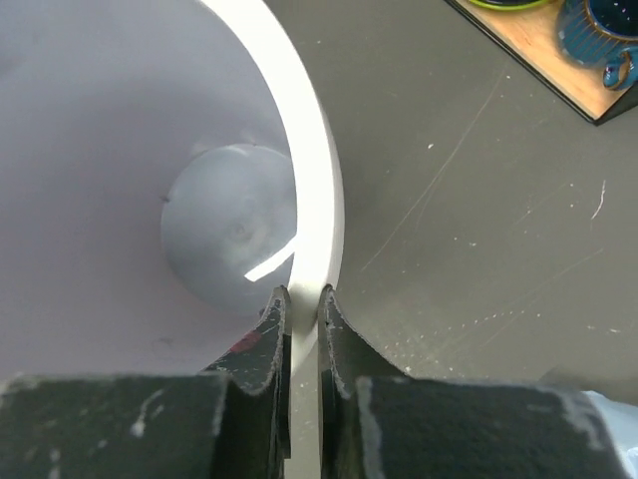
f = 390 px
<question>What's the depth to the blue cup?</question>
<answer>0.327 meters</answer>
<question>Is 0.2 meters more than the distance from the fingertips to the light-blue trash bag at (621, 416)? (yes/no)</question>
<answer>no</answer>
<question>What direction, left or right, puts the gripper in line with the blue cup?</question>
<answer>right</answer>
